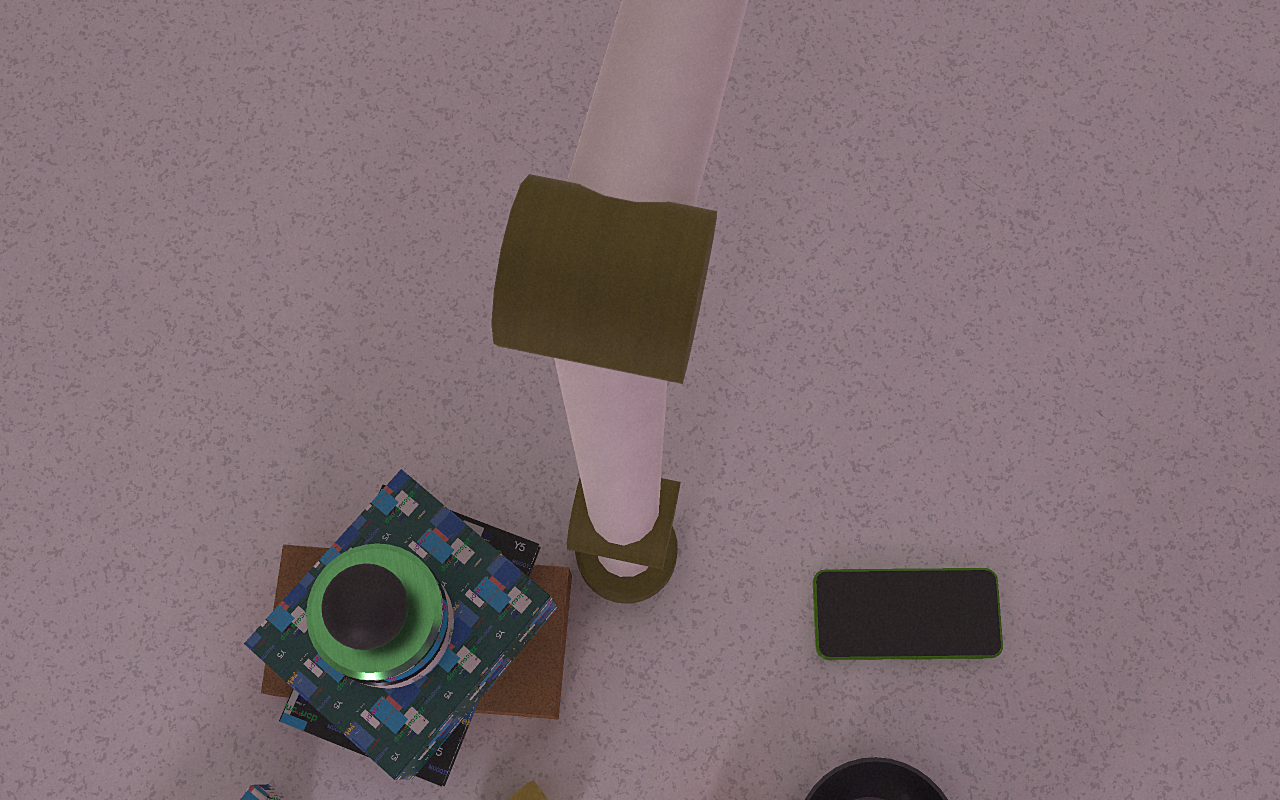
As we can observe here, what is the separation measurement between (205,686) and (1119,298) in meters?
0.790

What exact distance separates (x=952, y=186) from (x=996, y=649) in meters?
0.386

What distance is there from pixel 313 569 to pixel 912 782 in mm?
458

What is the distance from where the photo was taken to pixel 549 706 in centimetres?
98.6

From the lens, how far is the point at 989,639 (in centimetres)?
103.6

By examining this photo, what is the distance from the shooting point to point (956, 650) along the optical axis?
3.393 feet

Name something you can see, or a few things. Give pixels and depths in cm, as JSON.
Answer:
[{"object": "ball", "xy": [365, 606], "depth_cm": 79.5}, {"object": "box", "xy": [470, 658], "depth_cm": 90.7}]

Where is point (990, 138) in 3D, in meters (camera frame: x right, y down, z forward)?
(0.298, -0.222, 1.155)

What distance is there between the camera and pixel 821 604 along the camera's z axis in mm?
1044

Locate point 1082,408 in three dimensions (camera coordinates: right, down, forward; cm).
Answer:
(35.6, 0.7, 109.3)

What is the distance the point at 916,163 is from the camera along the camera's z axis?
1149mm

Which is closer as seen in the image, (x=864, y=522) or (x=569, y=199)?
(x=569, y=199)

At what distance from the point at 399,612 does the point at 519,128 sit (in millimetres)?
502

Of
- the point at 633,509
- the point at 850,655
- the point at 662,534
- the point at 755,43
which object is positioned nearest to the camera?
the point at 633,509

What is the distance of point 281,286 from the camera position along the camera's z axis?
1121mm

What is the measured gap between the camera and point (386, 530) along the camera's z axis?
92.9 cm

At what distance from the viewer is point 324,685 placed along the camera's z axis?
90.2 centimetres

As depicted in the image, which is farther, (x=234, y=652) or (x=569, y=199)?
(x=234, y=652)
